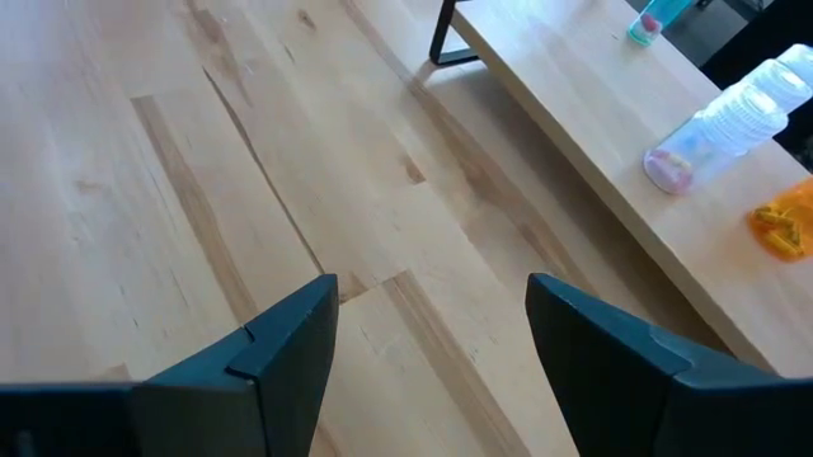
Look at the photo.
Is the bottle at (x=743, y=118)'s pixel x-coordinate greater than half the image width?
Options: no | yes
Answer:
yes
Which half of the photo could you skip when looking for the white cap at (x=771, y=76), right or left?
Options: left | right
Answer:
left
